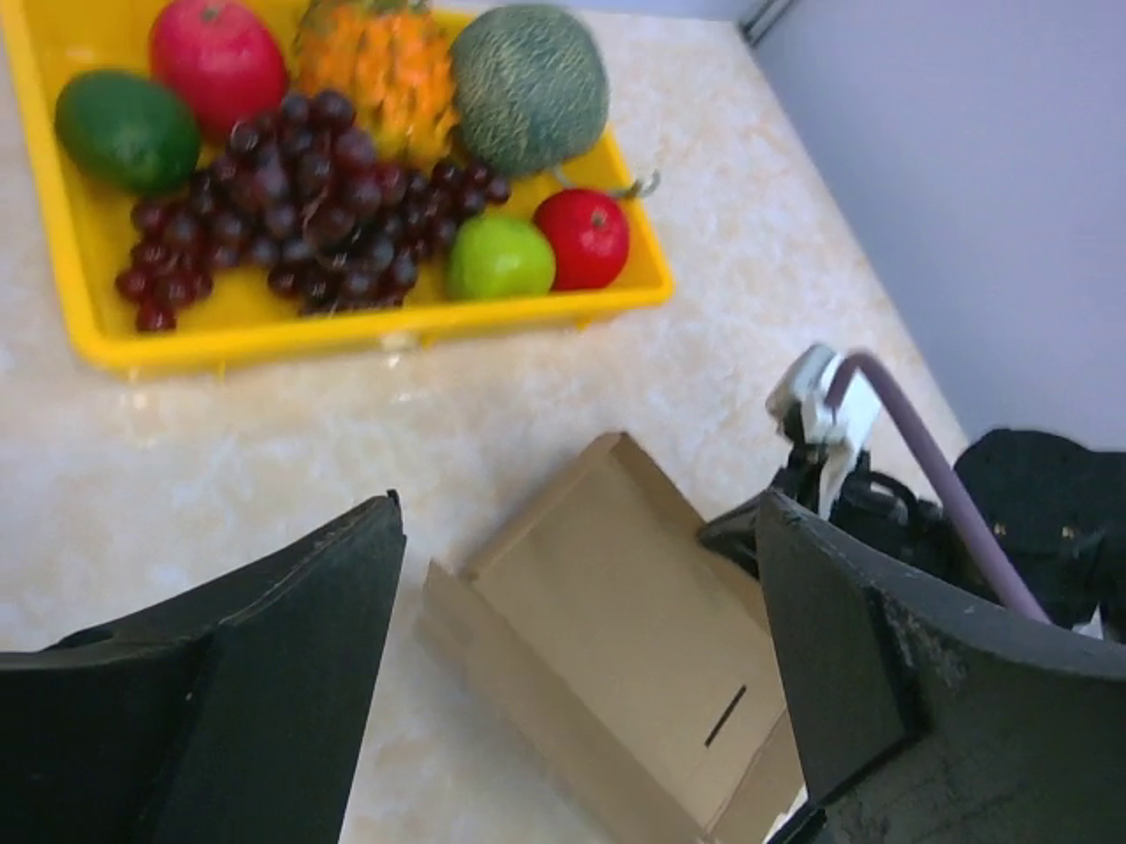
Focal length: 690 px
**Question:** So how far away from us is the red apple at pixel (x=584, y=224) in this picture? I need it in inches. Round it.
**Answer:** Roughly 19in.

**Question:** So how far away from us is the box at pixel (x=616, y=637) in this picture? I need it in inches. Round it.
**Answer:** Roughly 18in.

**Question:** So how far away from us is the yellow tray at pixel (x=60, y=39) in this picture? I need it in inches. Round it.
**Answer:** Roughly 15in.

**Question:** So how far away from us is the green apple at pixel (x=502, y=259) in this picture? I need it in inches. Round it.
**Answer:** Roughly 17in.

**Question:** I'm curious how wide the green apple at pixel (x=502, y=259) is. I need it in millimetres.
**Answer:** My estimate is 67mm.

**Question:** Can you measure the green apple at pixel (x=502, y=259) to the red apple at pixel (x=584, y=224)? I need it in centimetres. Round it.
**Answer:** It's about 7cm.

